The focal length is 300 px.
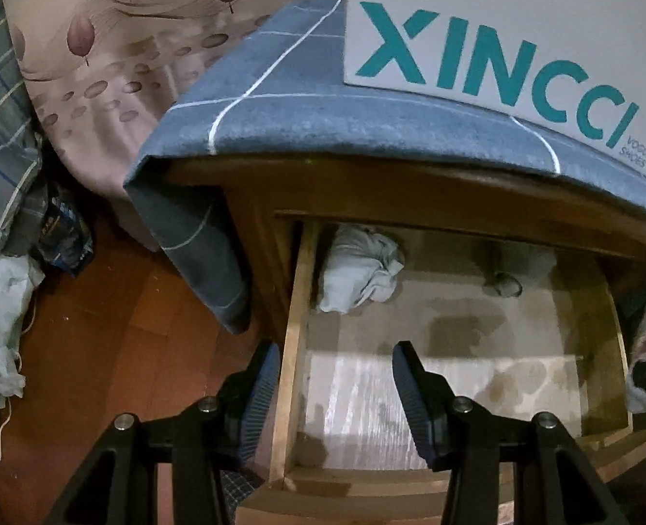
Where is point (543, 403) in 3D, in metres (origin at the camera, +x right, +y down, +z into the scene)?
(0.239, 0.154, 0.233)

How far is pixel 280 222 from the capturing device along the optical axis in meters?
0.210

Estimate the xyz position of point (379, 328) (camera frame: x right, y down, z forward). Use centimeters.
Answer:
(5.6, 6.5, 28.6)

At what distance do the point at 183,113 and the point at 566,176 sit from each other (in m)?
0.156

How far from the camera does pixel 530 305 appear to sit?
293 mm

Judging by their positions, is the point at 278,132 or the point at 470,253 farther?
the point at 470,253

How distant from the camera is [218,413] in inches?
2.82

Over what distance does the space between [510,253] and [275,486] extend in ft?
1.079

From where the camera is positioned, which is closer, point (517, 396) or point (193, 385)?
point (517, 396)

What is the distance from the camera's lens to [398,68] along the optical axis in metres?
0.108

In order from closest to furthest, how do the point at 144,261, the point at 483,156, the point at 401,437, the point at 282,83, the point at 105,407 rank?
the point at 483,156 → the point at 282,83 → the point at 401,437 → the point at 105,407 → the point at 144,261

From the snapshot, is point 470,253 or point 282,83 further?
point 470,253

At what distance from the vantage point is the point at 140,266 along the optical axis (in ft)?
2.049

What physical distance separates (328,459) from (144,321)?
517 mm

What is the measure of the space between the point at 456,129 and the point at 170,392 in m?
0.597

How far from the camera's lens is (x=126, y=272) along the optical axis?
0.618 m

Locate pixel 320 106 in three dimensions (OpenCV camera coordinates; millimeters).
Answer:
(-1, -56, 97)

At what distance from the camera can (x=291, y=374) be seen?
201mm

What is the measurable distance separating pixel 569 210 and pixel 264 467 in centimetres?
53.6

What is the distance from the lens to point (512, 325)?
28.2 cm

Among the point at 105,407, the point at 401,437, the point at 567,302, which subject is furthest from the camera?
the point at 105,407

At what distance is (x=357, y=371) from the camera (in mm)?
265

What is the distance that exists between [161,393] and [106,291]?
0.304m
